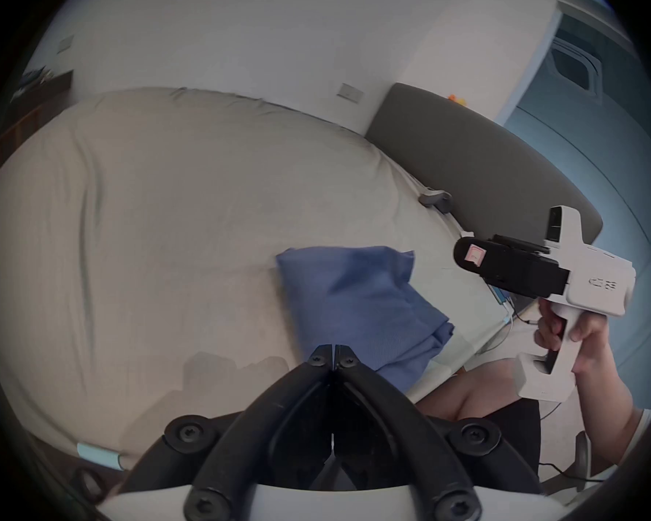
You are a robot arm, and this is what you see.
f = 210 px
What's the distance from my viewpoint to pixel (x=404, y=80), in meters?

Maybe 1.029 meters.

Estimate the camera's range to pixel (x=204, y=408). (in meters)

Approximately 0.130 meters.

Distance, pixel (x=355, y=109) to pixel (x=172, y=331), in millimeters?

Just about 1582 millimeters.

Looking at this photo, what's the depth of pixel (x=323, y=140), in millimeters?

It's about 782 millimeters away.

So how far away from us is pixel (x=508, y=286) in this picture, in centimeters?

Around 14.9 centimeters.

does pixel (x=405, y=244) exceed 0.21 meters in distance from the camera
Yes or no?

Yes.

